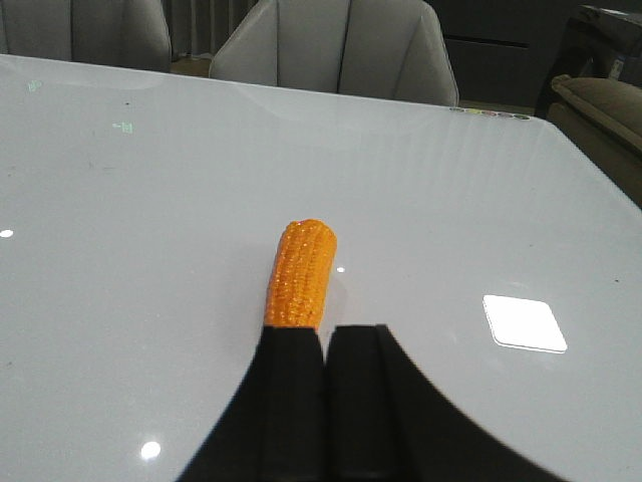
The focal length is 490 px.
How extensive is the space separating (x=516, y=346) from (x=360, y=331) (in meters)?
0.293

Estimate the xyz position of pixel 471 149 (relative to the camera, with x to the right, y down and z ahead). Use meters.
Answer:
(0.220, -0.114, 0.706)

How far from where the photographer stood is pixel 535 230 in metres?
0.517

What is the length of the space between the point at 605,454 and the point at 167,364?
0.883 feet

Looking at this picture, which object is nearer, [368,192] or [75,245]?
[75,245]

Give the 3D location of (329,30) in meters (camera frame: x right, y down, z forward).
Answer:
(0.023, -0.397, 0.992)

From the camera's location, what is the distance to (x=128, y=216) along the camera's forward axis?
1.503 feet

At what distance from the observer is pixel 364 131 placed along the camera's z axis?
0.725m

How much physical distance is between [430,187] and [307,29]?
55.6 centimetres

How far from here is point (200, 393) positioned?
11.72 inches

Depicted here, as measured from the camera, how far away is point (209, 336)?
0.338 m

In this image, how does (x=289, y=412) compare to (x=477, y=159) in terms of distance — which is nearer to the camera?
(x=289, y=412)

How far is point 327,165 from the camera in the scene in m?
0.607

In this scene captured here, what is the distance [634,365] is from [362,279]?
0.205m

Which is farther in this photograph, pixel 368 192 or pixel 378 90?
pixel 378 90

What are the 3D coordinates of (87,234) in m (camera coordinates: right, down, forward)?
(-0.197, 0.004, 0.426)

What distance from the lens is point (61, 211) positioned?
1.486 feet

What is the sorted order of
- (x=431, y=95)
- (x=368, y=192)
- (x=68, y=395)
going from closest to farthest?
(x=68, y=395) → (x=368, y=192) → (x=431, y=95)

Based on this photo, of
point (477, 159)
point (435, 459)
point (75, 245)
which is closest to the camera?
point (435, 459)

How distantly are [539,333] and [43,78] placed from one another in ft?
2.552

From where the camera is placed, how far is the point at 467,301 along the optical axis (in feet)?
1.317

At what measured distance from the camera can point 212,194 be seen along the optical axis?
511 mm

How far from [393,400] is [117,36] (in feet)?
3.860
